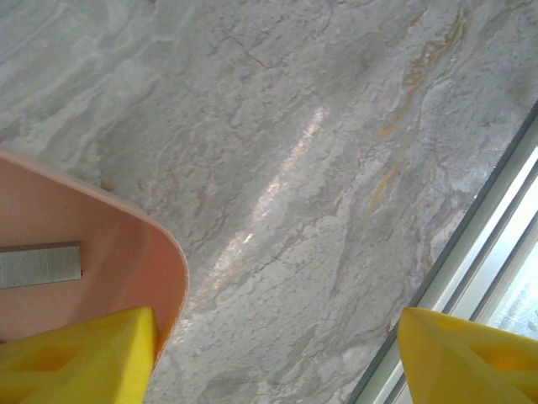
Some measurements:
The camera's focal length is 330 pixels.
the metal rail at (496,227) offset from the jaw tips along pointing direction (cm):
12
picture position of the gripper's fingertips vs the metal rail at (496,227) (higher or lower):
lower
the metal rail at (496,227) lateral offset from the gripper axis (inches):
6 to the right
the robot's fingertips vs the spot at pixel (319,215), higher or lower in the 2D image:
lower
